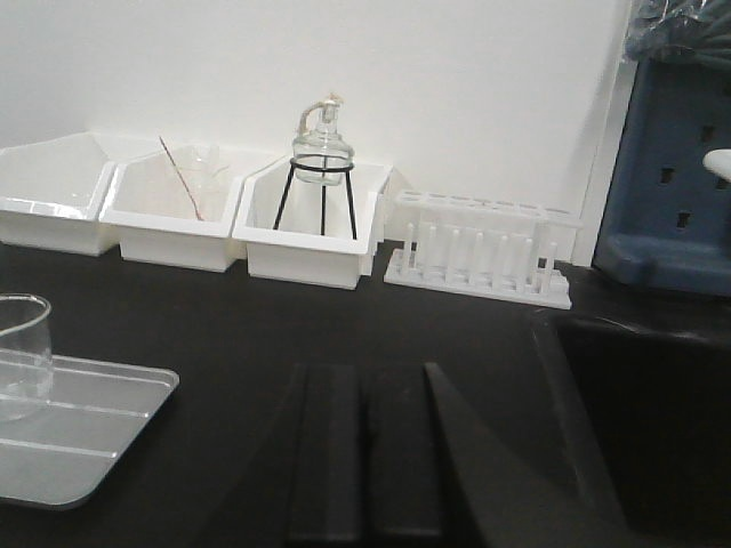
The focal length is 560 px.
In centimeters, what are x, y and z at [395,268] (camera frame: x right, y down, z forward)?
(3.7, 1.6, 70.8)

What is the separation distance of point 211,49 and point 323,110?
23.1cm

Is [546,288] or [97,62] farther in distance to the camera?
[97,62]

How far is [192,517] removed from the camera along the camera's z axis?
32.7 cm

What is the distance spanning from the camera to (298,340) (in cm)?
53.4

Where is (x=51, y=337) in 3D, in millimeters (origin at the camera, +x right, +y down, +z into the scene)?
(-279, 72, 506)

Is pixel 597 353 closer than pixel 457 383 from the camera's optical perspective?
No

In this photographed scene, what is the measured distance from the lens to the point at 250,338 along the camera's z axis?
53.1 centimetres

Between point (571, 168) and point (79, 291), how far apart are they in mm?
631

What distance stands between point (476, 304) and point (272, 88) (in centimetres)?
42.3

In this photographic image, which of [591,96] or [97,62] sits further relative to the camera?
[97,62]

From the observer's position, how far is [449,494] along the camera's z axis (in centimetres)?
7.6

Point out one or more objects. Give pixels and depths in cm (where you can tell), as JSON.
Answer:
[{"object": "tray", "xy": [93, 428], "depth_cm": 38.3}, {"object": "beaker", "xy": [23, 357]}]

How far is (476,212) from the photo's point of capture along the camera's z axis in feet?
2.204

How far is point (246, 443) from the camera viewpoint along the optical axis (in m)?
0.391

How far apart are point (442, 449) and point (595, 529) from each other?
25 mm

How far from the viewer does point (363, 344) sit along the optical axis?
21.15 inches

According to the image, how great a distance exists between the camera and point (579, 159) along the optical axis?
2.538ft
